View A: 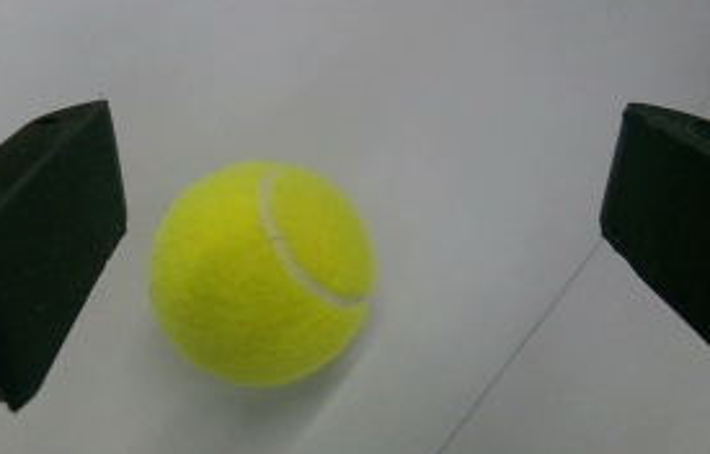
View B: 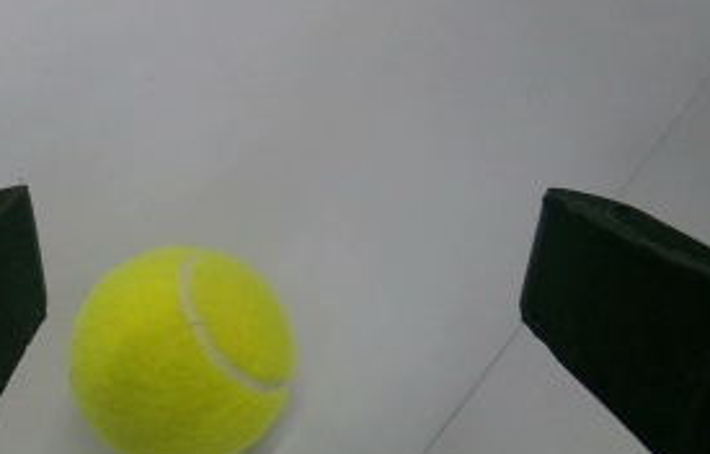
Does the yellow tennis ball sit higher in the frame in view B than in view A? no
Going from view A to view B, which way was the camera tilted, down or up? up
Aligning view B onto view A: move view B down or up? up
